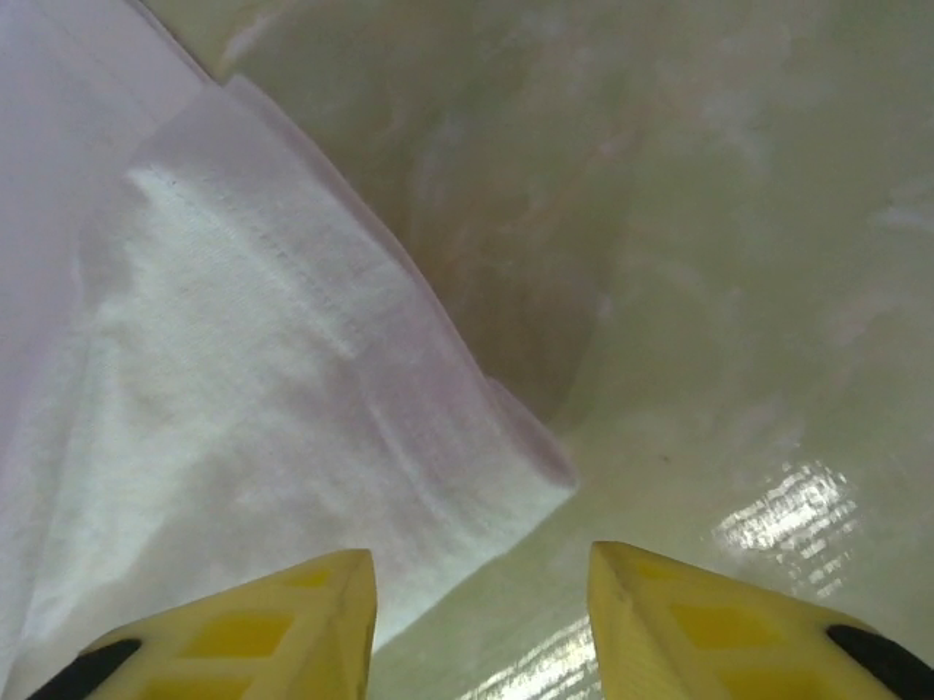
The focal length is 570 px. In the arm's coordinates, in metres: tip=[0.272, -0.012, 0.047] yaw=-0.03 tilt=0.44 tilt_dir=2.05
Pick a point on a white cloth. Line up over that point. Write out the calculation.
White cloth: pixel (270, 401)
Spot straight below the gripper: (514, 507)
Gap right in the image ≈ -0.058 m
Gap up in the image ≈ 0.023 m
Image right, in the arm's axes = (cos(yaw), sin(yaw)) = (cos(-0.03), sin(-0.03)) = (1.000, -0.030)
Image up, in the arm's axes = (-sin(yaw), cos(yaw)) = (0.030, 1.000)
Move = gap right × image right + gap up × image up = -0.058 × (1.000, -0.030) + 0.023 × (0.030, 1.000) = (-0.057, 0.025) m
Target = tip + move = (0.272, -0.012) + (-0.057, 0.025) = (0.215, 0.013) m
Distance to move = √((-0.057)² + 0.025²) = 0.062 m
Lined up before moving (within 0.02 m)? 0.062 ≥ 0.02, so no
